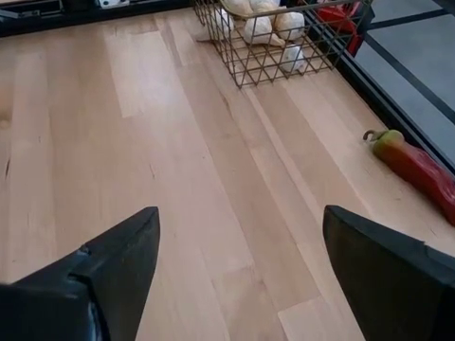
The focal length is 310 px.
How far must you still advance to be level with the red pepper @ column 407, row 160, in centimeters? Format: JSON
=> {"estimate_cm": 23.5}
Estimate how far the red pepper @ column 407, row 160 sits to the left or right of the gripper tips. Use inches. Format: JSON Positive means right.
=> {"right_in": 8.4}
